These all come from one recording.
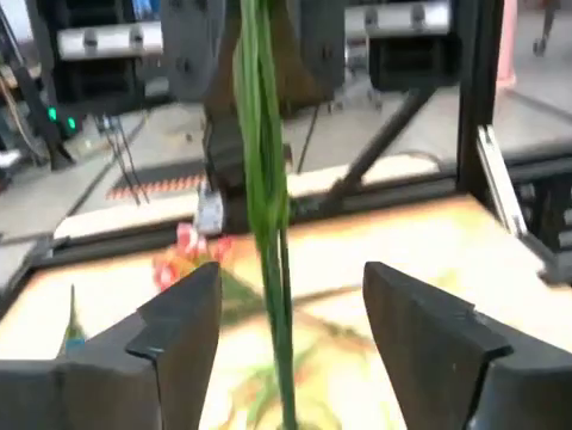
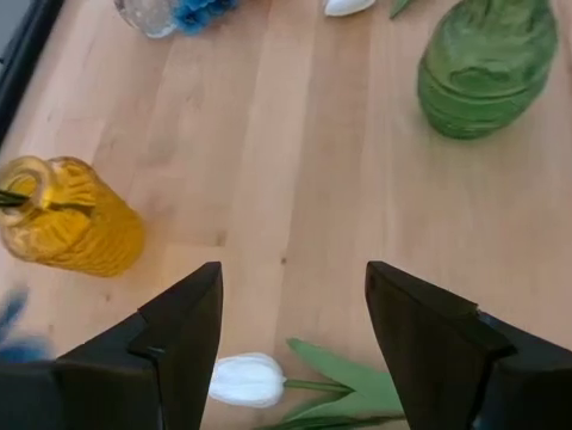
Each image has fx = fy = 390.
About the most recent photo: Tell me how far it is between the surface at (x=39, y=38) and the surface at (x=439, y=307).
49 cm
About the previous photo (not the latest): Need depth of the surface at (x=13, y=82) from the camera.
388 cm
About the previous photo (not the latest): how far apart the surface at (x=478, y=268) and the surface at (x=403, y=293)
45 cm
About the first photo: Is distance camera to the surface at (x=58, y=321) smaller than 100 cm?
yes
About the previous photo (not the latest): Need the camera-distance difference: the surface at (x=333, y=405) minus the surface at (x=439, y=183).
-29 cm
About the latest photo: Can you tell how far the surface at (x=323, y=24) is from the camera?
35 cm
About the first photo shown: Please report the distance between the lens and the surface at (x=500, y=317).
41 cm
